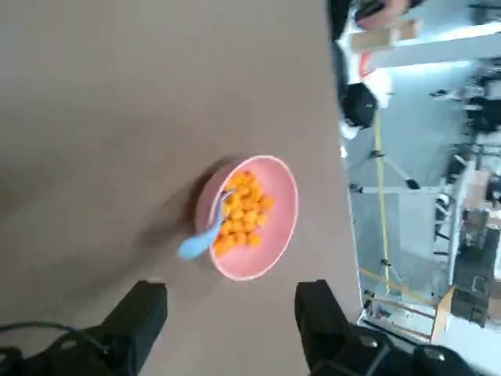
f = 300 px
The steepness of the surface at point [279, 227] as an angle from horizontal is 77°.
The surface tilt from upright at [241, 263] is 20°.
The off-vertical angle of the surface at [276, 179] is 15°.
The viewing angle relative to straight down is 49°.
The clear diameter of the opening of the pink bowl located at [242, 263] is 12.7 centimetres.
